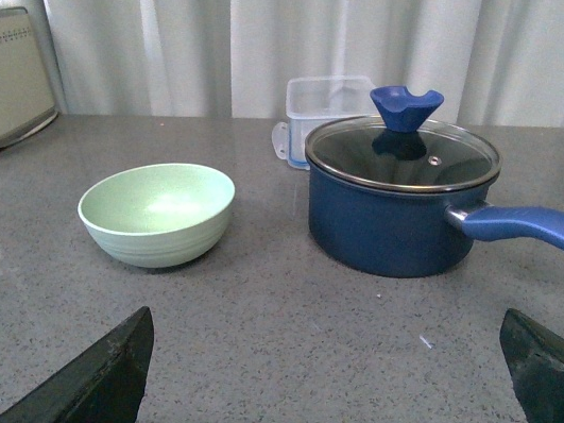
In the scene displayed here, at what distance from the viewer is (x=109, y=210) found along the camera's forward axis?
0.388 metres

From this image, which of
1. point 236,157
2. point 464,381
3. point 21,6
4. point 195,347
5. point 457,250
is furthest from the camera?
point 21,6

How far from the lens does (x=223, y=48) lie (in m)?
0.712

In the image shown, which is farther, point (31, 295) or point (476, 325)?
point (31, 295)

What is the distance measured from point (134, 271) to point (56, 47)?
21.04 inches

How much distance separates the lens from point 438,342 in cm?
29.0

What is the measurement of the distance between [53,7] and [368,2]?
0.490 meters

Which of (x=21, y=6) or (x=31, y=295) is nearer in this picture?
(x=31, y=295)

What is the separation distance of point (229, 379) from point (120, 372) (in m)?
0.198

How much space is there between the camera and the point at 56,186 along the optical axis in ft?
1.687

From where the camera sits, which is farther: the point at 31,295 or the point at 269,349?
the point at 31,295

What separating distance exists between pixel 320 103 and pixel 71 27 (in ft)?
1.382

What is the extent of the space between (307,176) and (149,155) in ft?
0.772

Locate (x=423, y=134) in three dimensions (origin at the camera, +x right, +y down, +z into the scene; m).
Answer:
(0.131, -0.071, 0.392)

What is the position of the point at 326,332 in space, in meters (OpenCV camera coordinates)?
(0.032, 0.087, 0.301)

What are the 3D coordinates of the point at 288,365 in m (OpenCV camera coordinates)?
(0.004, 0.101, 0.274)

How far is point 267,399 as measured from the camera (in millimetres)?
252

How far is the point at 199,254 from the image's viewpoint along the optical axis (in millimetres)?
355

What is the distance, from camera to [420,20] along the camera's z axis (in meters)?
0.666

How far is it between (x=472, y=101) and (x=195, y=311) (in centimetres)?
62.7

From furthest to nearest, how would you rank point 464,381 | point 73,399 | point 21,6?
point 21,6, point 464,381, point 73,399

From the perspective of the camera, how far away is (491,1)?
647mm

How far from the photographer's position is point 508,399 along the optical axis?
0.250m
